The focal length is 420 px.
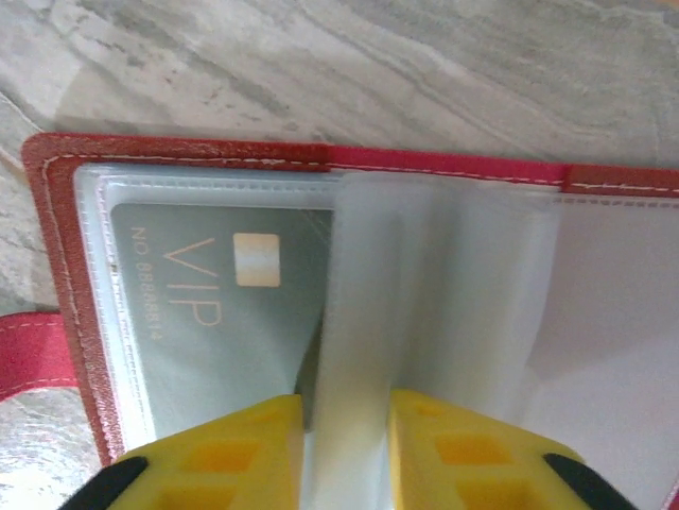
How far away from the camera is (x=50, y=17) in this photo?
0.072m

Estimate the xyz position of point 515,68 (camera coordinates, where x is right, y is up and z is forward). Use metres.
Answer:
(0.031, 0.033, 0.073)

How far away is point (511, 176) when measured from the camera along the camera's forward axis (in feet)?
0.256

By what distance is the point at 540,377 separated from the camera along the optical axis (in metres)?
0.092

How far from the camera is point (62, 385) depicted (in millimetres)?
104

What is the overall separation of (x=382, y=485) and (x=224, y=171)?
8.3cm

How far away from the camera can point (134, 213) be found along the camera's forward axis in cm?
8.0

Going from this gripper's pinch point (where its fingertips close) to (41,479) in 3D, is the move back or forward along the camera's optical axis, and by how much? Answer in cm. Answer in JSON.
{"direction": "forward", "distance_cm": 2.7}

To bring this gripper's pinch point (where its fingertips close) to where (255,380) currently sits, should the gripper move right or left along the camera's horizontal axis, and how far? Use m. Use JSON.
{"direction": "left", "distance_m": 0.020}

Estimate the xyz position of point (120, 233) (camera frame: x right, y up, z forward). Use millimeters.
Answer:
(-44, 4, 82)

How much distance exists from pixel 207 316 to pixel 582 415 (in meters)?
0.089

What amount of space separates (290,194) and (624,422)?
0.095m

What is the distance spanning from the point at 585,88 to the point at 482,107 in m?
0.018

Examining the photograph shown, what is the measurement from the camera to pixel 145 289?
3.37 inches

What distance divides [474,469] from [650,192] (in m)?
0.062

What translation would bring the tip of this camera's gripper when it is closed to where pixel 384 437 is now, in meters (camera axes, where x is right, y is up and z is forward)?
(0.009, -0.007, 0.003)

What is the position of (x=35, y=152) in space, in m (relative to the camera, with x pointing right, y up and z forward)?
(-0.059, 0.020, 0.079)

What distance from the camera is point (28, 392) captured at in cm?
10.7

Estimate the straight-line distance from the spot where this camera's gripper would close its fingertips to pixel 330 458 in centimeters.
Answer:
1.3

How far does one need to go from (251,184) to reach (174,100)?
0.022 metres

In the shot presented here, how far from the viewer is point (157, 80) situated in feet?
0.249

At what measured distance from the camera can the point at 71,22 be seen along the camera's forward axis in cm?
7.3
